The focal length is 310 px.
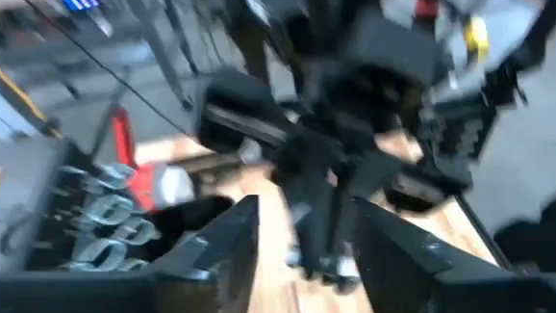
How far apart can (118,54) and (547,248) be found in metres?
2.667

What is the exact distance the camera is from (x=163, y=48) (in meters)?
2.200

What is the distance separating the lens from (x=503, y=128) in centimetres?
189.8

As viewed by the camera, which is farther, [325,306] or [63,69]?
[63,69]

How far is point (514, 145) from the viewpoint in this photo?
178.9 cm

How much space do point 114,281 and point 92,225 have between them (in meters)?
0.276

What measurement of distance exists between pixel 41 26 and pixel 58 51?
31.4 cm

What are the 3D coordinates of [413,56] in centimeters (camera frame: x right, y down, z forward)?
(7.4, -5.5, 17.0)

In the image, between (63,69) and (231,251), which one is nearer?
(231,251)

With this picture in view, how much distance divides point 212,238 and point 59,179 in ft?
0.848

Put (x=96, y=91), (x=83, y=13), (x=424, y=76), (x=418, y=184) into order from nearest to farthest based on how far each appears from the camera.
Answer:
(x=424, y=76) → (x=418, y=184) → (x=83, y=13) → (x=96, y=91)

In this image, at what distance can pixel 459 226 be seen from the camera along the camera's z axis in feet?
2.042

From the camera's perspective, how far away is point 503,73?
30.35 inches

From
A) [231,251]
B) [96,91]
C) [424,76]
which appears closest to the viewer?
[231,251]

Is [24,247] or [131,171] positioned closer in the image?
[24,247]

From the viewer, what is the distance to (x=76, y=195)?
27.2 cm

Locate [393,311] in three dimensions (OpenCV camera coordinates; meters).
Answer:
(0.028, 0.038, 0.075)

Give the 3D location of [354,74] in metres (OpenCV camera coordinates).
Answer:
(0.044, -0.047, 0.178)

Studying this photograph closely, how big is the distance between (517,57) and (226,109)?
82.6cm

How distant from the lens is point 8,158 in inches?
99.21

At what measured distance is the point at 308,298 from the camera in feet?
1.894

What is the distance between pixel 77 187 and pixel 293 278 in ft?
1.459

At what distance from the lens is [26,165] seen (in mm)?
2416
